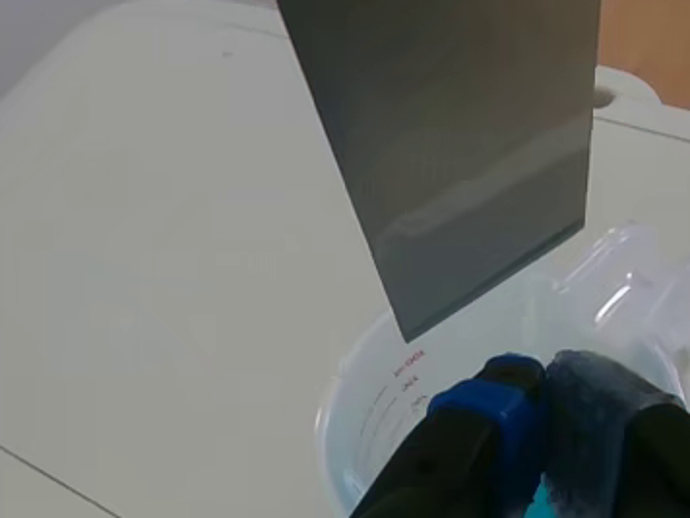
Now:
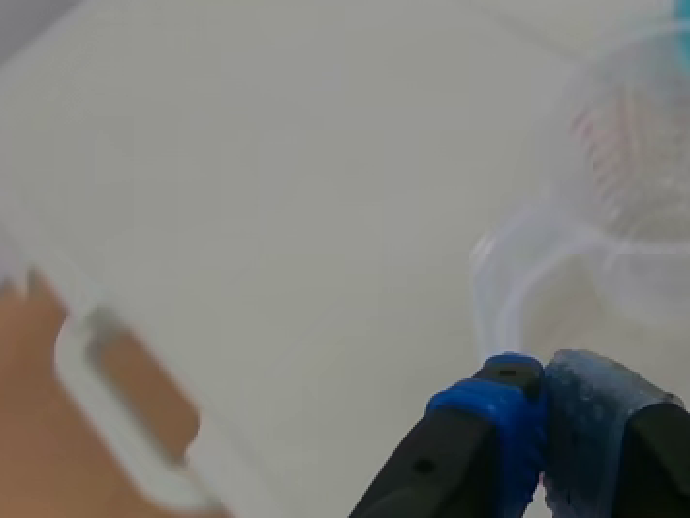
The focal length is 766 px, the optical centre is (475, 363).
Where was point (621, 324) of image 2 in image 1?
out of view
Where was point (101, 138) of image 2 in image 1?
out of view
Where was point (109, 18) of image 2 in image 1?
out of view
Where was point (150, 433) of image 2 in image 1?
out of view
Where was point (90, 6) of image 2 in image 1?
out of view
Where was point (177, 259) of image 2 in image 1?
out of view
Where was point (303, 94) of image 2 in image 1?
out of view
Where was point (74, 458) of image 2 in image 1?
out of view
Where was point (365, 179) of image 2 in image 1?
out of view
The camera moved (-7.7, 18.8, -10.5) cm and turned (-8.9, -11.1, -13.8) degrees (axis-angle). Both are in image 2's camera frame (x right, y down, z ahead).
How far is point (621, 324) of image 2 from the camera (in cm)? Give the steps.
In image 1: out of view, so can't triangulate
Depth by eye ~ 32.8 cm
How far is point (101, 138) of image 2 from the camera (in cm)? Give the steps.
In image 1: out of view, so can't triangulate
Depth by eye ~ 45.1 cm
